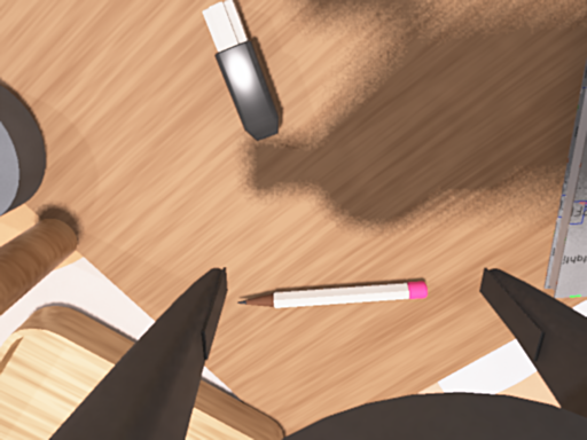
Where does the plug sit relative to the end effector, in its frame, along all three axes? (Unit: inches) 1.5 to the left, then 2.2 up, then 2.2 forward
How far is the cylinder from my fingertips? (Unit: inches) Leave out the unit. 5.2
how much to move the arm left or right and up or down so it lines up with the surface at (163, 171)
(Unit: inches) 3.0 to the left, then 0.6 up
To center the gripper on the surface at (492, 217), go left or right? right
